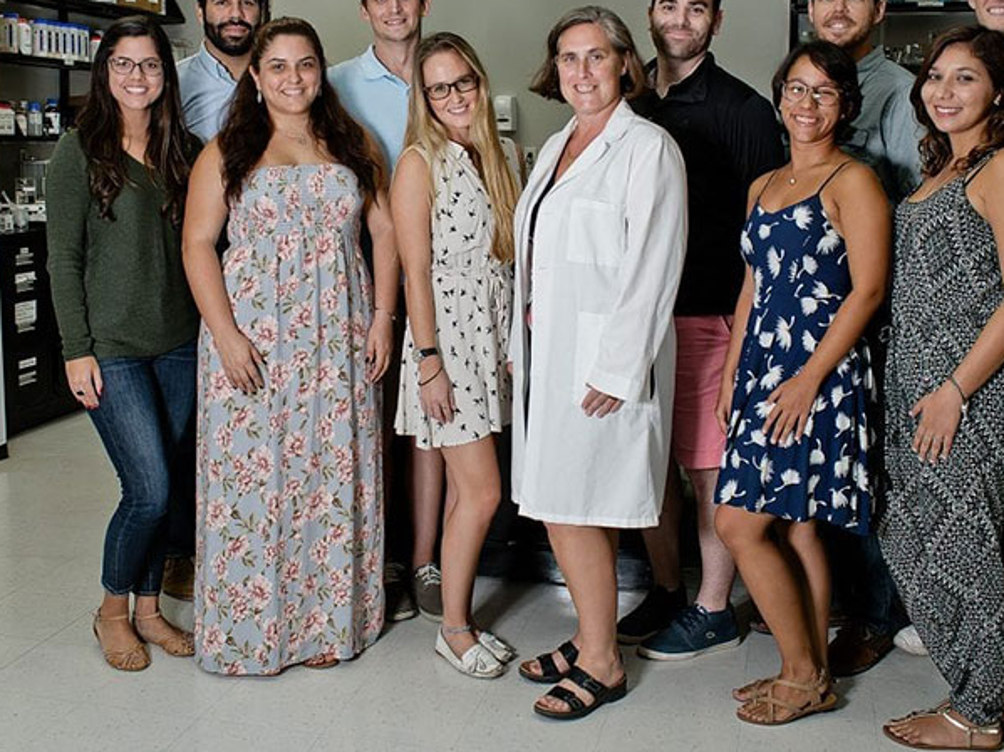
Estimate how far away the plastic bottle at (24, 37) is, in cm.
571.1
